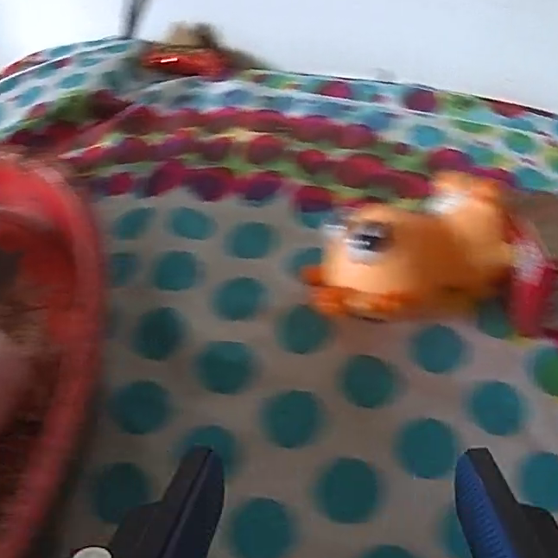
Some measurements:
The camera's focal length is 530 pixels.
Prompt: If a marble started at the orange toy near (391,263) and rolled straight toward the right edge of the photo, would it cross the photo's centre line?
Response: no

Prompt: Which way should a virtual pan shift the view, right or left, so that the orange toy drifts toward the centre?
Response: right

